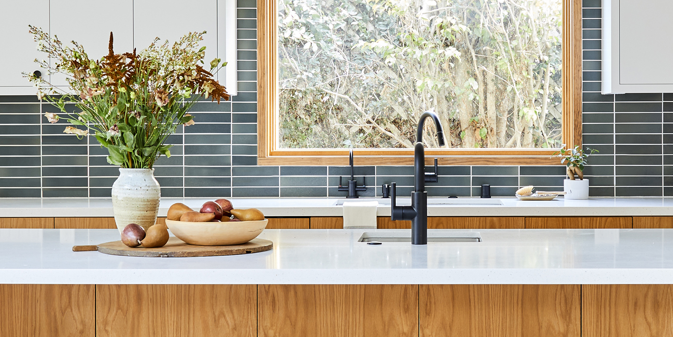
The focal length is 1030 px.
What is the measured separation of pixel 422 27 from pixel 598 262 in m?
2.45

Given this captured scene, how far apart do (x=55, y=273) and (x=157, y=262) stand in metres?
0.24

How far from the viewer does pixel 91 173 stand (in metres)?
4.92

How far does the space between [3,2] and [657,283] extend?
3.18 m

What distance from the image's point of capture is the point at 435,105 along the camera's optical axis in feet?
15.7

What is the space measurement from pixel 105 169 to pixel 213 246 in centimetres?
221

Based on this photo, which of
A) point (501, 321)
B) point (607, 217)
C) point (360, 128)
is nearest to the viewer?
point (501, 321)

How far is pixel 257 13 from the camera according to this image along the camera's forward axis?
15.6 ft

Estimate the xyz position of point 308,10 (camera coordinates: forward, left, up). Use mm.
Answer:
(4792, 127, 735)

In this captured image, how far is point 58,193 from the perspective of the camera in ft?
16.2

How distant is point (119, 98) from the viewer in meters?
2.94

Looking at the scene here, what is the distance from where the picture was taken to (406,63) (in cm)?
477

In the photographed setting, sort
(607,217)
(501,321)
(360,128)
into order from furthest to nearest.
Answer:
(360,128), (607,217), (501,321)

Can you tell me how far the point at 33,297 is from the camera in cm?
292

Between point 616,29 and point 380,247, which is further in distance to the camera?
point 616,29

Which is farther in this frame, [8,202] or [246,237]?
[8,202]

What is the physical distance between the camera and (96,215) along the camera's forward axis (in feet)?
13.9

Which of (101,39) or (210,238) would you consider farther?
(101,39)

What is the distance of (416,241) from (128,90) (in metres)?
0.91

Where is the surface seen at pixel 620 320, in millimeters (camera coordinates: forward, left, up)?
(2751, -769, -411)

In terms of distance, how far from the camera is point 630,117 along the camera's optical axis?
182 inches

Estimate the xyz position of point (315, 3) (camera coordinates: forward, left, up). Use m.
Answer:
(4.79, 0.09, 0.77)

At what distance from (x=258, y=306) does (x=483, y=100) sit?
2220 millimetres
